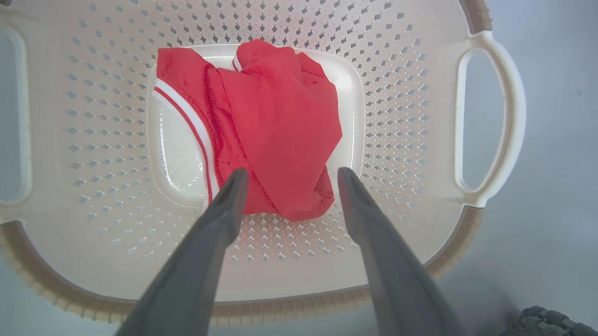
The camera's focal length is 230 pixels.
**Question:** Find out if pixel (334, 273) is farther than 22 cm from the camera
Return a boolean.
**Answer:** False

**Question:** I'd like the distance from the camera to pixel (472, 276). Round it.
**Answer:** 35 cm.

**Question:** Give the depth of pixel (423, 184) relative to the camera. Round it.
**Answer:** 20 cm.

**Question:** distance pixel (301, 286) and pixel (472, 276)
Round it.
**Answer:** 36 cm.

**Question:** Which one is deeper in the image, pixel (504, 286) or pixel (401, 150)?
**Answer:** Pixel (504, 286).

